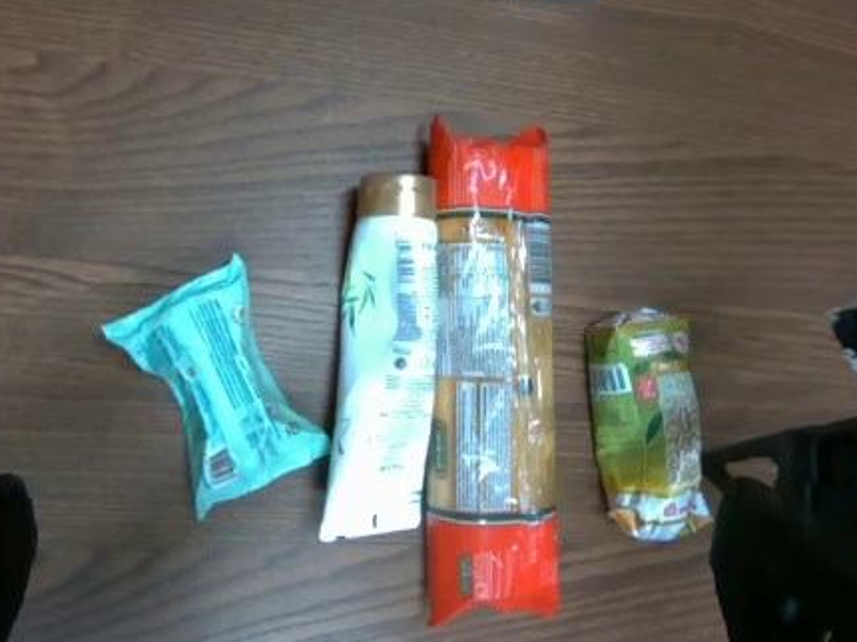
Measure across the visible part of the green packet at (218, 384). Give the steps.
Real span ≈ 12.0 cm
Endpoints: (172, 294), (268, 482)
Apparent span = √((268 - 172)² + (482 - 294)²) = 211 px
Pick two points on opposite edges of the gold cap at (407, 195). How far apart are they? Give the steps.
Real span ≈ 4.5 cm
Endpoints: (359, 194), (435, 196)
Apparent span = √((435 - 359)² + (196 - 194)²) = 76 px
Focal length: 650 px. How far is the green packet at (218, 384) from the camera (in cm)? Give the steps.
Depth = focal length · real span / apparent span = 650 · 12.0 / 211 = 37.0 cm
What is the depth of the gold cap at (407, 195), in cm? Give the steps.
Depth = focal length · real span / apparent span = 650 · 4.5 / 76 = 38.5 cm
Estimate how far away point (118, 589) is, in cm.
36.2
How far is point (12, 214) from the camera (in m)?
0.37
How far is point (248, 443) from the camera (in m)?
0.36
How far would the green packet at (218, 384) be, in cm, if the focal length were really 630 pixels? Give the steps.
Depth = focal length · real span / apparent span = 630 · 12.0 / 211 = 35.8 cm
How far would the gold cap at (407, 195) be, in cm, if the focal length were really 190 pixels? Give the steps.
Depth = focal length · real span / apparent span = 190 · 4.5 / 76 = 11.2 cm
